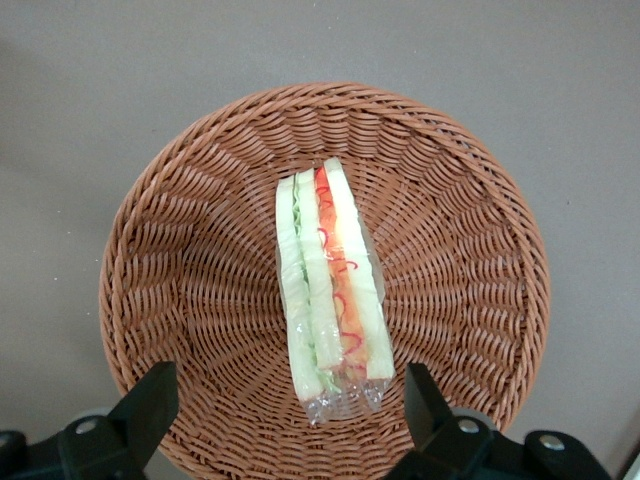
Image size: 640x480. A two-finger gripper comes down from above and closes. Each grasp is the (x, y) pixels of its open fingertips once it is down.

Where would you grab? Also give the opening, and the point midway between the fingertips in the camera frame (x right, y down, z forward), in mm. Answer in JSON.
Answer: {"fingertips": [[257, 319], [412, 294]], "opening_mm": 83, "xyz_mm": [6, 32, 204]}

